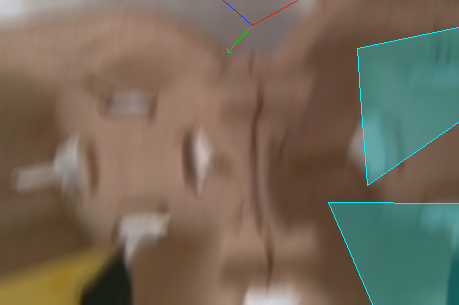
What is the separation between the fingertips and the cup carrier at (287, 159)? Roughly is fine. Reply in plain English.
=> I'd put it at 6 cm.
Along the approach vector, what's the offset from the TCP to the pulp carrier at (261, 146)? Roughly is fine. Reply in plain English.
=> Roughly 5 cm.
